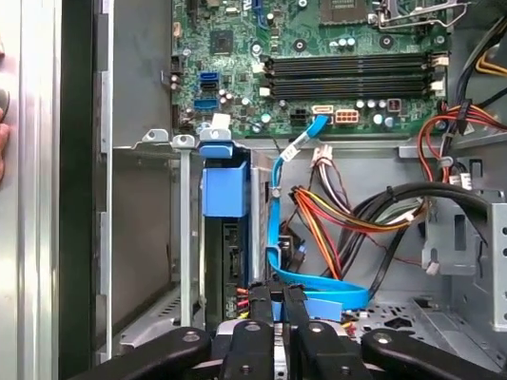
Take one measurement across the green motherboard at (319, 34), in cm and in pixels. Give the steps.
Actual size ≈ 24.0 cm
Endpoints: (173, 34), (447, 34)
Apparent size = 447 - 173 = 274 px
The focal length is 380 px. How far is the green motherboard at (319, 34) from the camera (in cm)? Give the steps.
Depth = focal length × actual size / apparent size = 380 × 24.0 / 274 = 33.3 cm
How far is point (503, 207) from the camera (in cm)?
17.5
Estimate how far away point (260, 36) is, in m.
0.341
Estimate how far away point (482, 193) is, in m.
0.254
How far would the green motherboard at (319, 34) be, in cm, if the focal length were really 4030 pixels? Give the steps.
Depth = focal length × actual size / apparent size = 4030 × 24.0 / 274 = 353.0 cm
